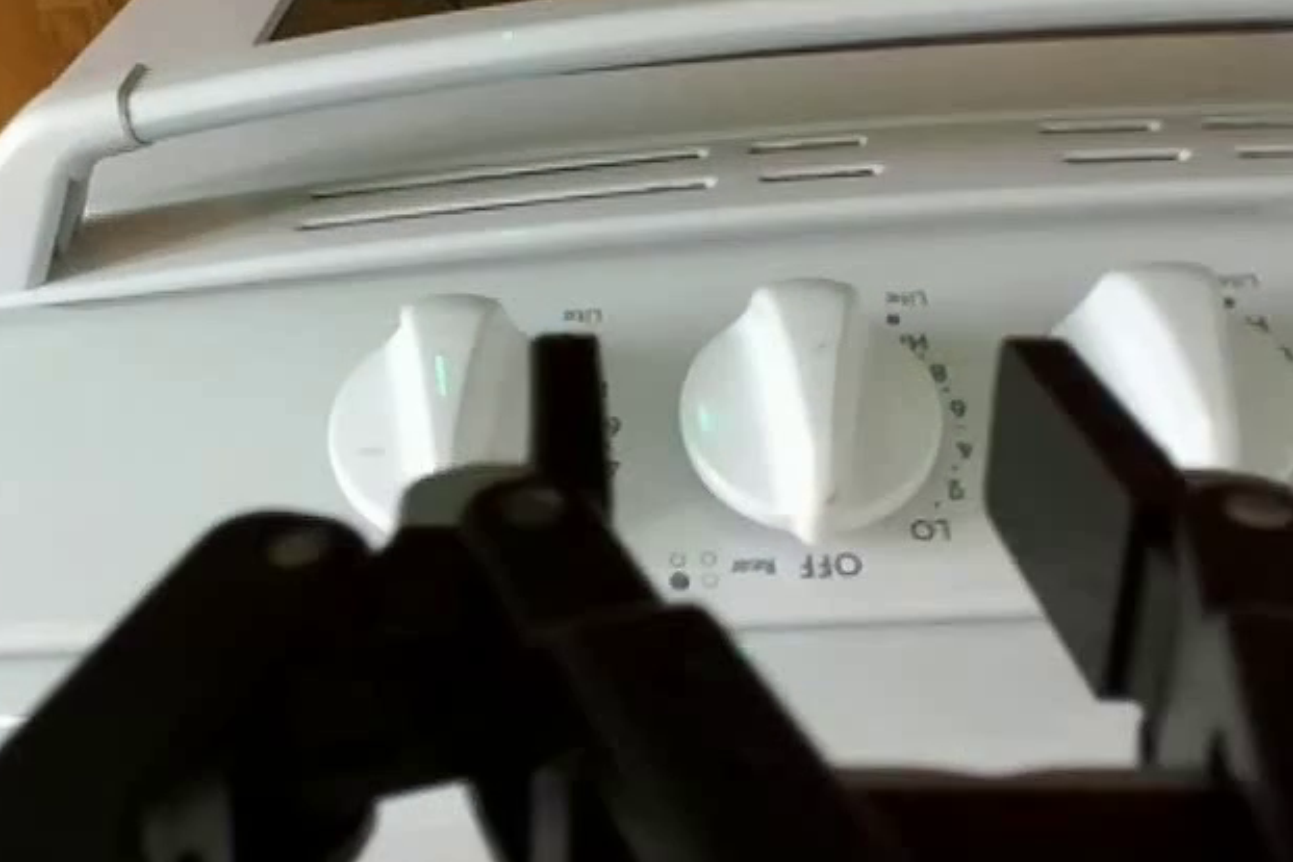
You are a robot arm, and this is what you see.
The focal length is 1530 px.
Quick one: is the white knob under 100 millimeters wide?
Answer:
Yes
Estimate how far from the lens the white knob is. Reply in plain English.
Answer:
That's 287 millimeters.
